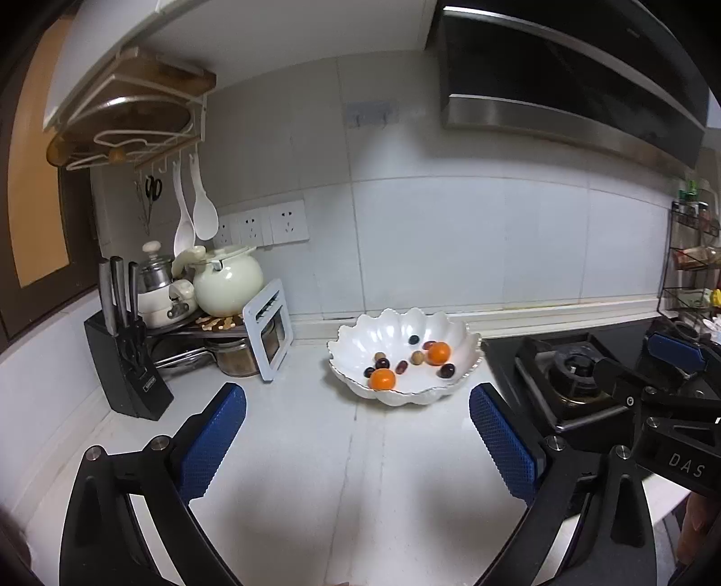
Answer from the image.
Q: I need to know: is pixel <236, 524> nearer the camera than the knife block at <125, 365> is? True or false?
A: True.
Q: Give me the depth of the cream teapot at <228, 284>. (Unit: millimeters)
A: 495mm.
Q: Is pixel <502, 194> out past 300mm from the camera? True or false?
A: True.
Q: Looking at this photo, what's the depth of the white scalloped bowl at <460, 334> in millimeters?
A: 540mm.
Q: how far apart the white scalloped bowl at <460, 334> and the knife block at <125, 365>
(Unit: millimeters)
A: 659mm.
